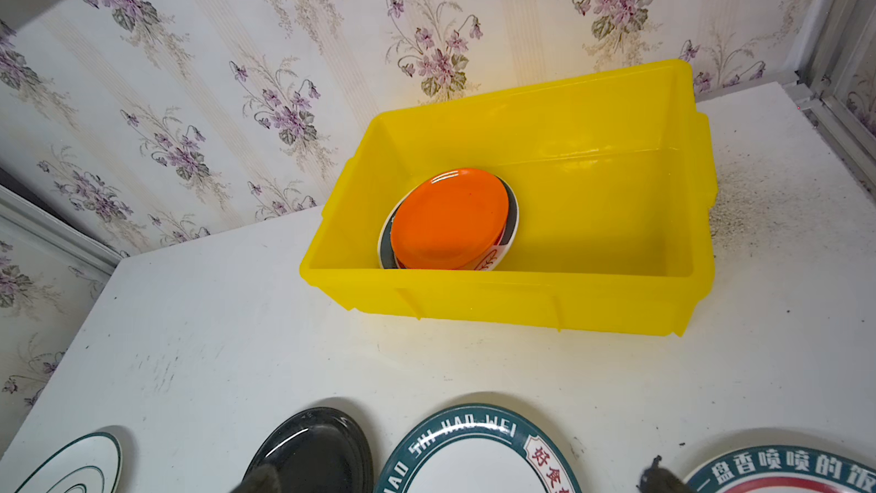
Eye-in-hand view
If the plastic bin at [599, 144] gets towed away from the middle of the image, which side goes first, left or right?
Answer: right
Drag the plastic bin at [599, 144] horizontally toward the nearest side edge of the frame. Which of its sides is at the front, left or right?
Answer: right
